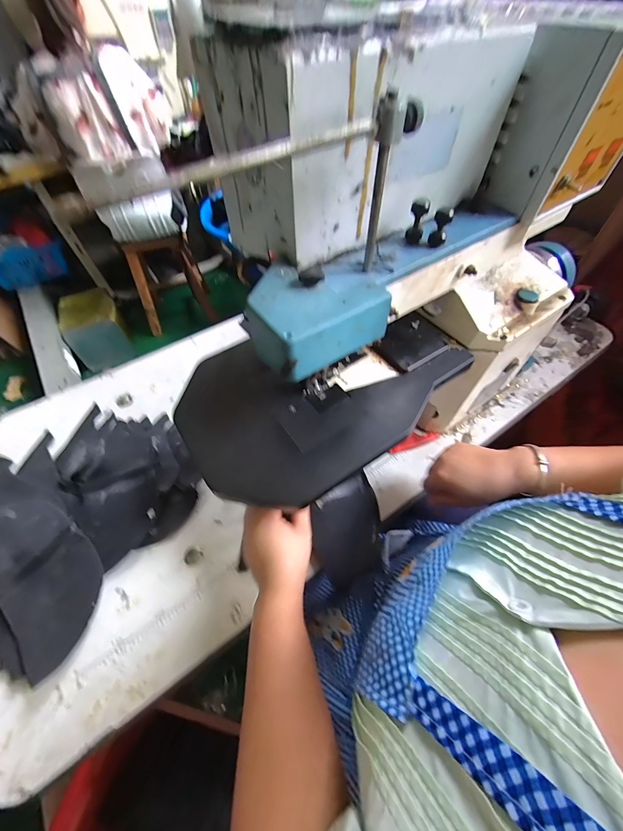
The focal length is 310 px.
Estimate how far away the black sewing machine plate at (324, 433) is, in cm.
37.0
